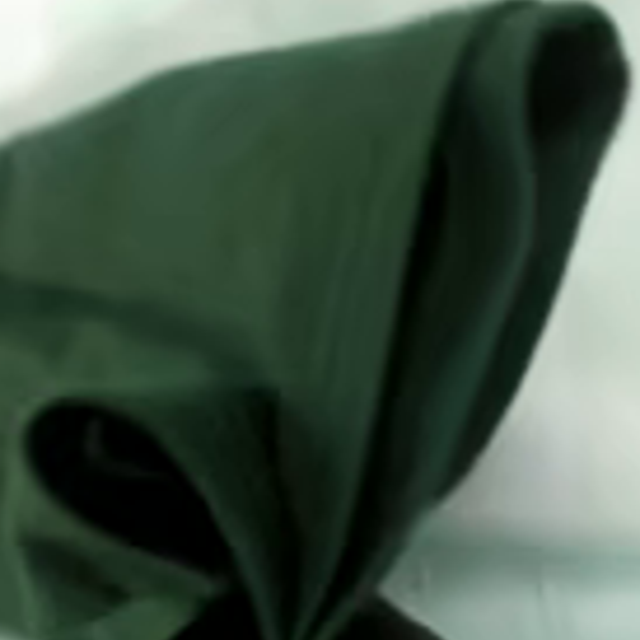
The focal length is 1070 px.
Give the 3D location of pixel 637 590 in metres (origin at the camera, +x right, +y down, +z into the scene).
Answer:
(0.074, 0.063, 0.248)

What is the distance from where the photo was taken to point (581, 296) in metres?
0.24

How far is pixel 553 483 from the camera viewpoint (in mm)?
255

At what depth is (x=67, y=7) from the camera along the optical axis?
313mm

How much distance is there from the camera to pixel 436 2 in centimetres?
24.4

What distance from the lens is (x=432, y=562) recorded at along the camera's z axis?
28.0cm

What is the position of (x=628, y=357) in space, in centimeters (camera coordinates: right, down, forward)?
(6.7, 0.8, 23.7)

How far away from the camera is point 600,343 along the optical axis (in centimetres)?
24.0

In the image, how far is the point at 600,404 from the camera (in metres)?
0.24

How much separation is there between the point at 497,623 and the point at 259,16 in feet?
0.54

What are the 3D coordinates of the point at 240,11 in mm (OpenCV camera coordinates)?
(-20, -78, 276)

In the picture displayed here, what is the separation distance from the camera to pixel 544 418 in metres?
0.25

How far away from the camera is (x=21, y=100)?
1.099 ft

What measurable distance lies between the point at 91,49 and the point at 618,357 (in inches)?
6.83

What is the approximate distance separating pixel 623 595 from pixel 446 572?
4.7 centimetres

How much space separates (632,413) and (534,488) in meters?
0.03
